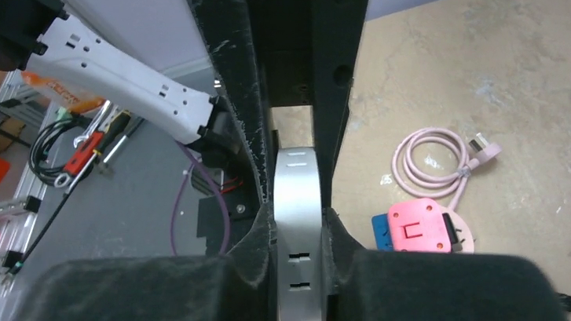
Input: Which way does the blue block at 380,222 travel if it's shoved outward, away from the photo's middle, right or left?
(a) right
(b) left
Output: a
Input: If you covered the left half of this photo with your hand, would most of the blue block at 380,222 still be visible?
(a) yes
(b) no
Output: a
